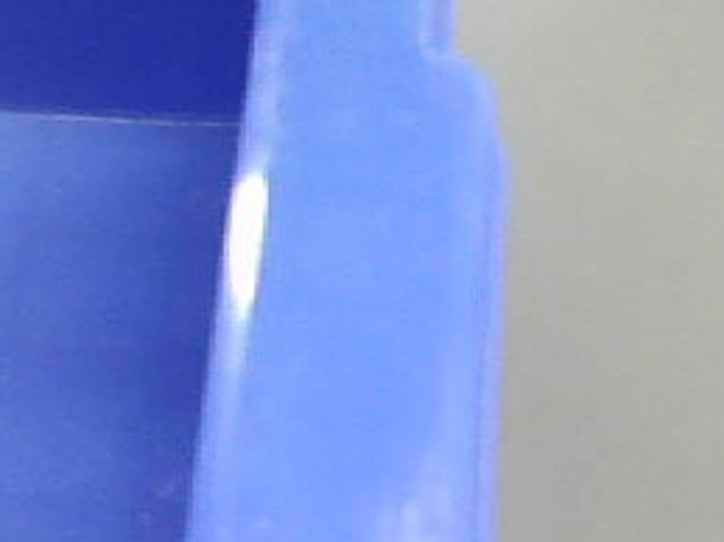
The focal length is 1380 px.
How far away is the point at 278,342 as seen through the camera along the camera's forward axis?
11.1cm

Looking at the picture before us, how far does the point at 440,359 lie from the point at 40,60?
187 mm

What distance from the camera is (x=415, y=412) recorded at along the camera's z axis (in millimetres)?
107

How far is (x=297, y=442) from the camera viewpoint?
0.346ft

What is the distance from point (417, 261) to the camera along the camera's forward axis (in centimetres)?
11.3

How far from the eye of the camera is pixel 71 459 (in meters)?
0.293

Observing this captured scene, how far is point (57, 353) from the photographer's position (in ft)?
0.943

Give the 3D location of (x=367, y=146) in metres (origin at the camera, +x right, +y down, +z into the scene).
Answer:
(0.000, -0.010, 0.116)

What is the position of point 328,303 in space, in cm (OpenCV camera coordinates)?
(-0.3, 0.3, 11.2)

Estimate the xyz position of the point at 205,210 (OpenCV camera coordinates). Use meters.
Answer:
(-0.039, -0.015, 0.342)

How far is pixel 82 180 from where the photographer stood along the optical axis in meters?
0.315

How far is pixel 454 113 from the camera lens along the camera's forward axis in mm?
117

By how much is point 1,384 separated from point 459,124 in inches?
7.43

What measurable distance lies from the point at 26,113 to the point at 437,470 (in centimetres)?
22.2

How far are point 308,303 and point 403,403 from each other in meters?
0.012

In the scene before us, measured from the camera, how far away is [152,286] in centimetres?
30.9
